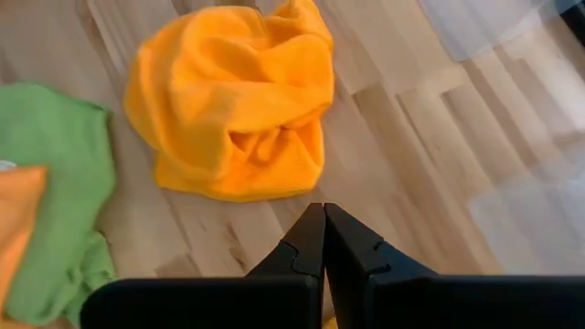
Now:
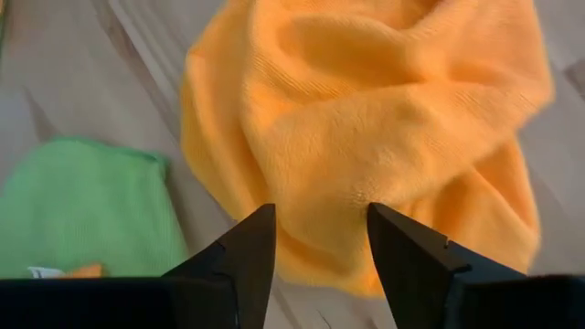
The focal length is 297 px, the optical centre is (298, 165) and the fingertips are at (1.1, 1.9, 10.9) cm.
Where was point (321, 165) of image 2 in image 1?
[206, 107]
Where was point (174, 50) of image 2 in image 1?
[129, 40]
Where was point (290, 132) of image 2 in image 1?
[194, 91]
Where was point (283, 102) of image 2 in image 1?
[194, 78]
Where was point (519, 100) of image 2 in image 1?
[312, 96]
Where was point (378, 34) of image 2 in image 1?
[250, 50]
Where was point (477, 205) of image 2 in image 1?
[290, 148]
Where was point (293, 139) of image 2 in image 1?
[195, 94]
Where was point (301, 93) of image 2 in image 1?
[205, 75]
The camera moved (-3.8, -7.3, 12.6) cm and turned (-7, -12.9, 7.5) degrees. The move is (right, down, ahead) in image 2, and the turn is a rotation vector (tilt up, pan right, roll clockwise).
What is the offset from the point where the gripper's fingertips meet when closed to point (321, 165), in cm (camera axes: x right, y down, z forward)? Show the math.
Match in image 1: (206, 107)
Lens distortion: small
Corrected for the turn = (206, 107) rotated by (7, 12.9, -7.5) degrees = (265, 80)
Shift in y = 80 − 165 = -85 px
Pixels from centre = 80 − 165 = -85 px
Depth = (focal length × move down − pixels from centre × move ahead) ÷ shift = (297 × (-7.3) − (-85) × 12.6) ÷ (-85) = (-2168.1 − (-1071)) ÷ (-85) = -1097.1 ÷ (-85) = 12.9 cm
Right of the camera = (x − centre x) × depth ÷ focal length = (321 − 298) × 12.9 ÷ 297 = 1.0 cm
Down from the camera = (y − centre y) × depth ÷ focal length = (165 − 165) × 12.9 ÷ 297 = 0.0 cm
Offset = (right, down, depth) − fingertips = (1.0, 0.0, 12.9) − (1.1, 1.9, 10.9) = (-0.1, -1.9, 2.0) cm
Between the fingers? no
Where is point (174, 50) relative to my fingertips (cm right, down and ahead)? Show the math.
Match in image 1: (129, 40)
Lens distortion: small
Corrected for the turn = (129, 40) rotated by (7, 12.9, -7.5) degrees = (186, 29)
Shift in y = 29 − 50 = -21 px
Pixels from centre = 29 − 165 = -136 px
Depth = (focal length × move down − pixels from centre × move ahead) ÷ shift = (297 × (-7.3) − (-136) × 12.6) ÷ (-21) = (-2168.1 − (-1713.6)) ÷ (-21) = -454.5 ÷ (-21) = 21.6 cm
Right of the camera = (x − centre x) × depth ÷ focal length = (174 − 298) × 21.6 ÷ 297 = -9.0 cm
Down from the camera = (y − centre y) × depth ÷ focal length = (50 − 165) × 21.6 ÷ 297 = -8.4 cm
Offset = (right, down, depth) − fingertips = (-9.0, -8.4, 21.6) − (1.1, 1.9, 10.9) = (-10.1, -10.3, 10.7) cm
Between the fingers? no
